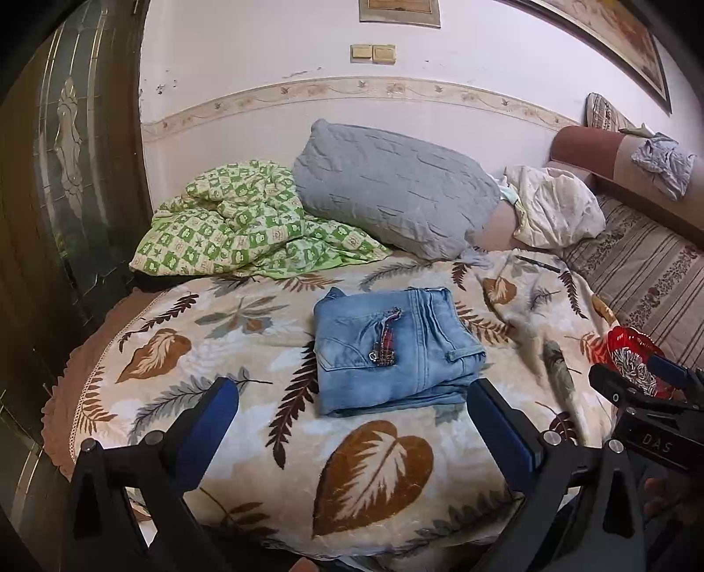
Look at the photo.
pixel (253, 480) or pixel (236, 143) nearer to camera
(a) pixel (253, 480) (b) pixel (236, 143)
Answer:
(a) pixel (253, 480)
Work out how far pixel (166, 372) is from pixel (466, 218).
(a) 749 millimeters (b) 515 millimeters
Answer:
(a) 749 millimeters
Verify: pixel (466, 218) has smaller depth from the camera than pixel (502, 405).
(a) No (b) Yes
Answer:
(a) No
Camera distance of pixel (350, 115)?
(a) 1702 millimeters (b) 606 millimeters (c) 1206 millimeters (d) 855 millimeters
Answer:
(d) 855 millimeters
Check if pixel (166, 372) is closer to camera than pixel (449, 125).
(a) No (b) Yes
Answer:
(b) Yes
